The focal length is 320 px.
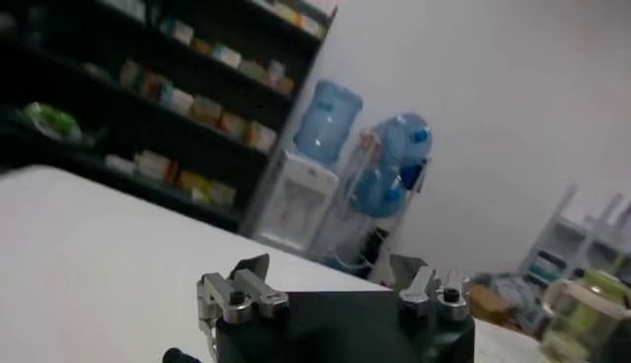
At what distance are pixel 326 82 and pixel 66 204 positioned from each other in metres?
1.360

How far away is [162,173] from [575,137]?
273.6 centimetres

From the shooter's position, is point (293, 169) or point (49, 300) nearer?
point (49, 300)

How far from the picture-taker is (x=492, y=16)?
1.957m

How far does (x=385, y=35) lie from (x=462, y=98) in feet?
2.126

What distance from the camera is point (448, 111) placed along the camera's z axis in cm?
206.7

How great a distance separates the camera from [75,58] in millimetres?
1641

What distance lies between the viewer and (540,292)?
7.711 feet

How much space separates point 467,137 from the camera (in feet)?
7.007

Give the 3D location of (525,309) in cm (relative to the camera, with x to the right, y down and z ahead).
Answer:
(147.0, 88.2, 227.2)

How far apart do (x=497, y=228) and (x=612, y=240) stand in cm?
83.0

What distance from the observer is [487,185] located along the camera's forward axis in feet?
7.418

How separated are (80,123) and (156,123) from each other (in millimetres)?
372

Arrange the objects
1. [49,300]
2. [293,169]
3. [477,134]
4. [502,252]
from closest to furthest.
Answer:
1. [49,300]
2. [293,169]
3. [477,134]
4. [502,252]

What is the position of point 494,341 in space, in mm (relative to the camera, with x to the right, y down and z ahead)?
(393, 350, 716)

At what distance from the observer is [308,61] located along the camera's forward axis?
1830 millimetres

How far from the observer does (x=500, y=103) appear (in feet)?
6.930

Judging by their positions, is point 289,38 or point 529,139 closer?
point 289,38

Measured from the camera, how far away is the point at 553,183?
7.731ft

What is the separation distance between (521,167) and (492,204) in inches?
12.81

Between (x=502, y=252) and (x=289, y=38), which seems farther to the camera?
(x=502, y=252)

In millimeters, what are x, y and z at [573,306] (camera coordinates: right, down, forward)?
(584, 278, 734)

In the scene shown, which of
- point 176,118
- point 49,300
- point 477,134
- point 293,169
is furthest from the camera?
point 477,134
